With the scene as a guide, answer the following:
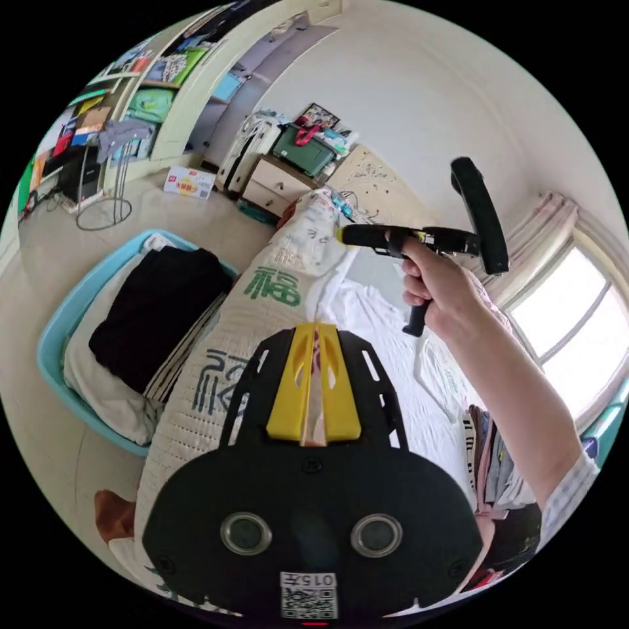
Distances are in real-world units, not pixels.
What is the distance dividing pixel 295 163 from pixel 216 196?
0.752m

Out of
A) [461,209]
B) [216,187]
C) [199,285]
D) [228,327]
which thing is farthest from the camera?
[461,209]

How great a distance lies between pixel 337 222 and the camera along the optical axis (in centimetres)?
91.5

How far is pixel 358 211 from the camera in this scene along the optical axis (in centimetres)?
146.0

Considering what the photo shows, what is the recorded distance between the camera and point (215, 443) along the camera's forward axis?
12.6 cm

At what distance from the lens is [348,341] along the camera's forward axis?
0.103 metres

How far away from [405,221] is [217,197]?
195.9 cm

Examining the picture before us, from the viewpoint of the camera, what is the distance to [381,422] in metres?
0.062

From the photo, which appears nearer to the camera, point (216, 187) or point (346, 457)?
point (346, 457)

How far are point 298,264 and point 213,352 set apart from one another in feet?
0.931

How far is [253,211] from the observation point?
4.423 feet

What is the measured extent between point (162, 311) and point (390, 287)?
0.753 metres

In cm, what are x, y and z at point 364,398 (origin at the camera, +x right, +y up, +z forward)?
(2.0, -3.3, 7.2)

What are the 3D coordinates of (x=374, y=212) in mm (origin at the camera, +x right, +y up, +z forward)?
(594, 1105, 1639)

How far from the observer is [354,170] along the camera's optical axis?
4.747 ft

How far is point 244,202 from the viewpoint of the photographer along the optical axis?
1.309 m

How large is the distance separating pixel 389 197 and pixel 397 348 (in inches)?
75.88

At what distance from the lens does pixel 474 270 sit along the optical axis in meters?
1.691

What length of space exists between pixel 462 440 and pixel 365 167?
85.29 inches

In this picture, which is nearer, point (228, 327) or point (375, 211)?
point (228, 327)

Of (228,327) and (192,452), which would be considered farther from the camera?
(228,327)

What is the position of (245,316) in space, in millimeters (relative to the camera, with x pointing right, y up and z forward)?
(-95, 5, 236)

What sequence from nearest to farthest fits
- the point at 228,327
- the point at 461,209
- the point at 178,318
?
the point at 228,327 < the point at 178,318 < the point at 461,209
